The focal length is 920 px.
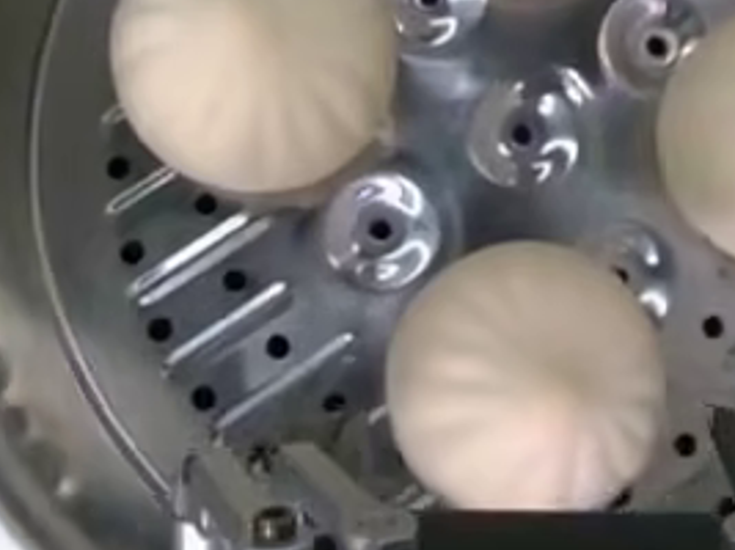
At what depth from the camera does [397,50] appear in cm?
25.9

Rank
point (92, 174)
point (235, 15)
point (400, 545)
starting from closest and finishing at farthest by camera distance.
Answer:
1. point (400, 545)
2. point (235, 15)
3. point (92, 174)

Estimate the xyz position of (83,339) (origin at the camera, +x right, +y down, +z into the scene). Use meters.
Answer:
(-0.074, 0.017, 0.259)

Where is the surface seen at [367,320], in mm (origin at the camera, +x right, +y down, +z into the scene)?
(1, 13, 270)

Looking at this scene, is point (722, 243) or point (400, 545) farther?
point (722, 243)

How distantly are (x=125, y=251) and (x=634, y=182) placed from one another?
0.151 metres

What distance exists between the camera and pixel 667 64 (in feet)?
0.877

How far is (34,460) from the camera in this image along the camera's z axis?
0.706 ft

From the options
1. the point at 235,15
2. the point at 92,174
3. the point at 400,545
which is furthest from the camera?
the point at 92,174

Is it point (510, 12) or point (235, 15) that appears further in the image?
point (510, 12)

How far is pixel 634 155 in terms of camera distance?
269 mm

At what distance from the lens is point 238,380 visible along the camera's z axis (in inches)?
10.61

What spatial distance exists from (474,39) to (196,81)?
86 mm

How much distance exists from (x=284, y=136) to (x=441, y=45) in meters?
0.062

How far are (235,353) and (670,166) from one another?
0.136 metres

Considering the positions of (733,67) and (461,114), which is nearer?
(733,67)

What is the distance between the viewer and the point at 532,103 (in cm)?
27.2

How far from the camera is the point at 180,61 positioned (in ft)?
0.779

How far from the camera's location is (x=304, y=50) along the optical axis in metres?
0.240

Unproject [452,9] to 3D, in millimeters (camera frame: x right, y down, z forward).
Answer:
(26, -81, 273)

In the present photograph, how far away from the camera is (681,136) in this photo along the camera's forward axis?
24.7 centimetres

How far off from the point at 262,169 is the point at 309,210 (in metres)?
0.027
